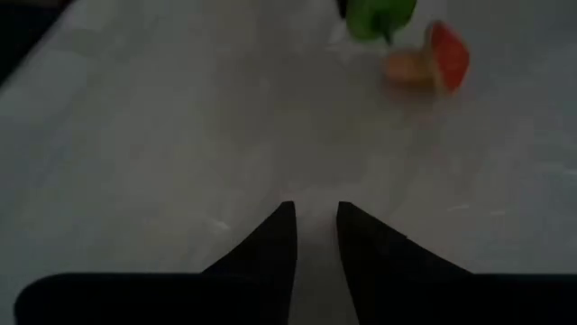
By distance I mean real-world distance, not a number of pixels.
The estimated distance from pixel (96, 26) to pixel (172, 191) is 11.0 centimeters.
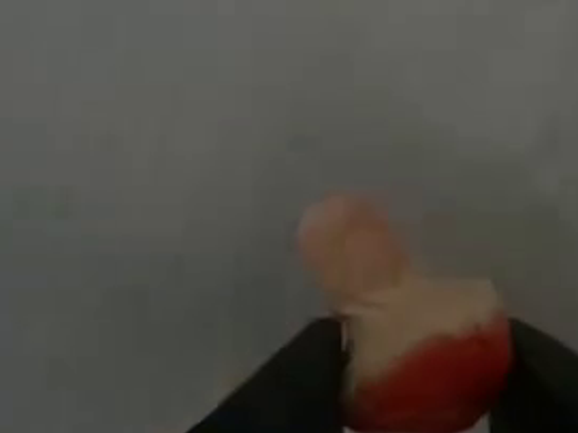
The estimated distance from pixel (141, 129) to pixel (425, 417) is 7.7 centimeters.
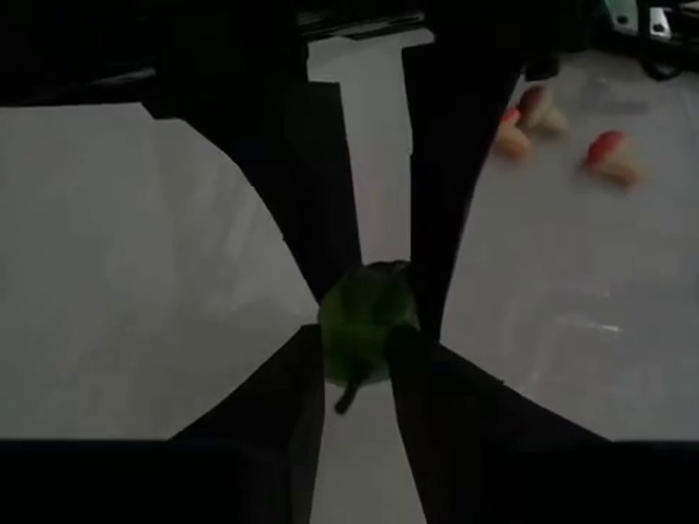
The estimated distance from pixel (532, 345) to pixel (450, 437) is 17.6 centimeters.
